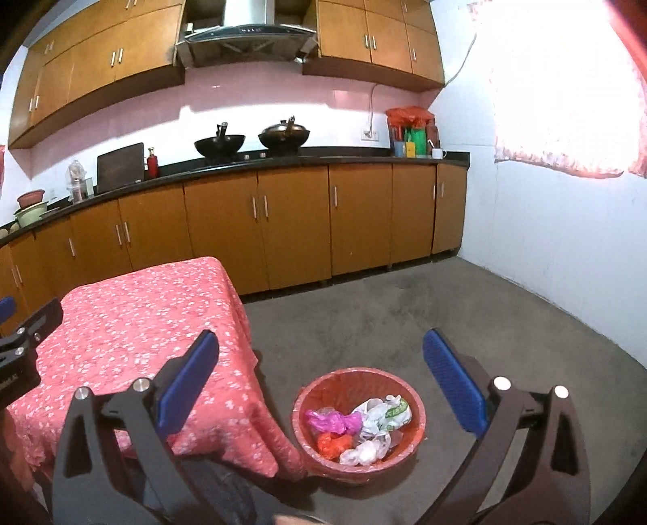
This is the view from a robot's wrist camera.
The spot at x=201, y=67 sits 1.22 metres from the camera.
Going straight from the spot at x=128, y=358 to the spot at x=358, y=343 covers 0.92 metres.
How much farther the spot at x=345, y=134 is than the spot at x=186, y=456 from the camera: 1.57 metres.
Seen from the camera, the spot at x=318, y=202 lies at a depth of 1.32 metres.
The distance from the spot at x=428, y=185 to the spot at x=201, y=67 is 1.86 metres.
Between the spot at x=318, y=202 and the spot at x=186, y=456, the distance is 1.27 metres.
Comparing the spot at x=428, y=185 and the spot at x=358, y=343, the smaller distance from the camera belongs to the spot at x=358, y=343.
